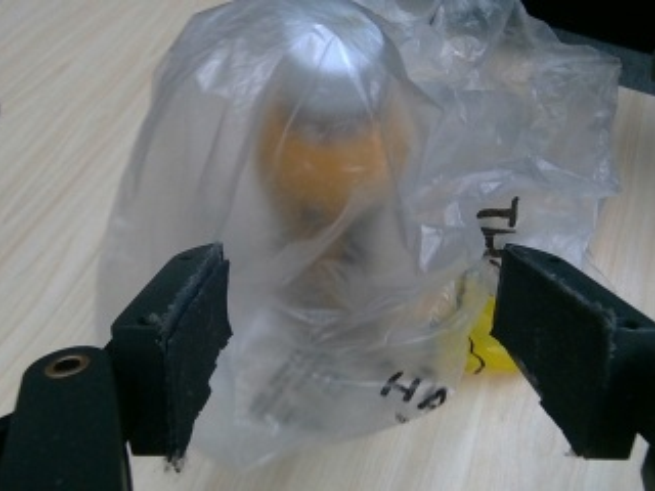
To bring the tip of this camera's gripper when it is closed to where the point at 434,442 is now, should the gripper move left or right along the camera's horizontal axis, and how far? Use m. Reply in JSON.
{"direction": "right", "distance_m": 0.047}

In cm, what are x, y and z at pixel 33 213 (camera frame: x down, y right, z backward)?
(-2.1, -19.4, -29.0)

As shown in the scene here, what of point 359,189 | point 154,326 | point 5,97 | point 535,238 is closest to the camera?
point 154,326

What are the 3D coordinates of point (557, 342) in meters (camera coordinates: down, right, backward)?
(0.018, 0.042, -0.081)

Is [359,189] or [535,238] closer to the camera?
[359,189]

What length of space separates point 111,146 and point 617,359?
1.093 ft

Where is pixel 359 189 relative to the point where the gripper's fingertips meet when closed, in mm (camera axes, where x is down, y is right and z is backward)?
(-28, 3, -47)

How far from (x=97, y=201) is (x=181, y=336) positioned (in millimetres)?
262

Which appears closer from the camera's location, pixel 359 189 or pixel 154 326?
pixel 154 326

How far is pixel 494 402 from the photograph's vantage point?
0.242 m

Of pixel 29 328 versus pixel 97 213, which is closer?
pixel 29 328

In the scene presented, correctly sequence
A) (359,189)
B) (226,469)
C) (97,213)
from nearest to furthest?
1. (359,189)
2. (226,469)
3. (97,213)

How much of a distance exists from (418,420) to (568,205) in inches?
5.88

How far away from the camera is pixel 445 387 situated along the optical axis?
0.641 ft

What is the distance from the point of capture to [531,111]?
0.272 metres

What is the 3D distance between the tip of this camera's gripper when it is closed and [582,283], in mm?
50

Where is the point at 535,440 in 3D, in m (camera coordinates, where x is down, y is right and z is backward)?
(0.103, 0.109, -0.233)

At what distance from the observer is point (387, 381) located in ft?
0.618

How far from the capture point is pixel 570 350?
78 mm

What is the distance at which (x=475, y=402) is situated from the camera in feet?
0.792

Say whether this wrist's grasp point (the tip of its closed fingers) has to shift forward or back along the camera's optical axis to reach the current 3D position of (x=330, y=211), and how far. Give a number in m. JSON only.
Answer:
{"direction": "forward", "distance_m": 0.051}

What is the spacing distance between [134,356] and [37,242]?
0.263 m

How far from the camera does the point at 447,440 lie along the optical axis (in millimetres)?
231

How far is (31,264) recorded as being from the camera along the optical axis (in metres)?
0.272

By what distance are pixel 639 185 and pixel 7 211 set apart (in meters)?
0.436

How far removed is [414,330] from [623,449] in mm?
121

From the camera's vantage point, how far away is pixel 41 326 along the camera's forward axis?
0.832ft
